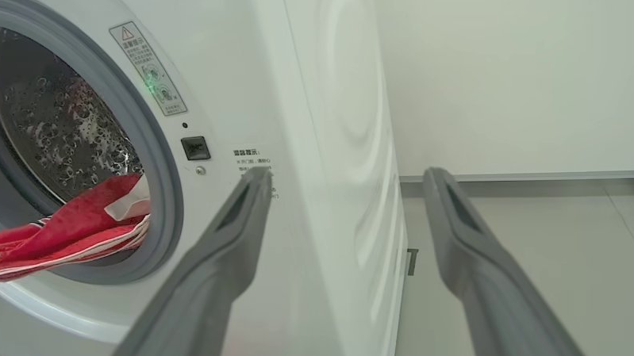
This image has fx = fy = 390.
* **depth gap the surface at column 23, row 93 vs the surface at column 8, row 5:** 6.9 inches
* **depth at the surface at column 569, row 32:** 29.2 inches
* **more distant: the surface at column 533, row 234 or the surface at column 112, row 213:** the surface at column 533, row 234
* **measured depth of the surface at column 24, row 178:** 20.1 inches
